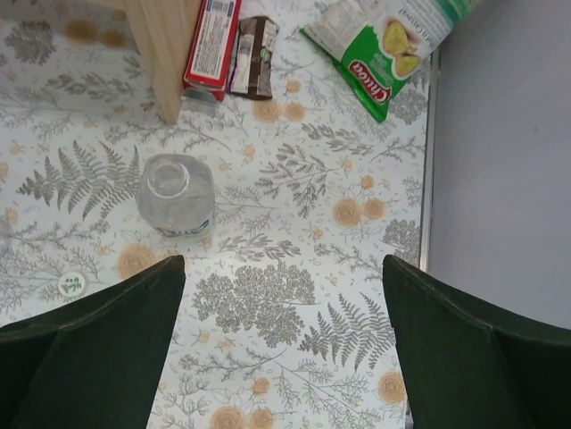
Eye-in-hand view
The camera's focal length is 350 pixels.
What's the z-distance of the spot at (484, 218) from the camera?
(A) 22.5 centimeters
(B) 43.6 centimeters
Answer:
B
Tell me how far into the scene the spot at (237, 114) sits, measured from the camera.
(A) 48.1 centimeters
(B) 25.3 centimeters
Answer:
A
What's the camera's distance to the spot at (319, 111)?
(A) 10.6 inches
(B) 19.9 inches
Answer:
B
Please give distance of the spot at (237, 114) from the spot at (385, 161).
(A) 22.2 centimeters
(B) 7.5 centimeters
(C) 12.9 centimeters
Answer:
A
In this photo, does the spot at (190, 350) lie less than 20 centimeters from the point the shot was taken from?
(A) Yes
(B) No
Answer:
B
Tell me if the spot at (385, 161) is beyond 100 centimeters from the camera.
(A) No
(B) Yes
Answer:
A
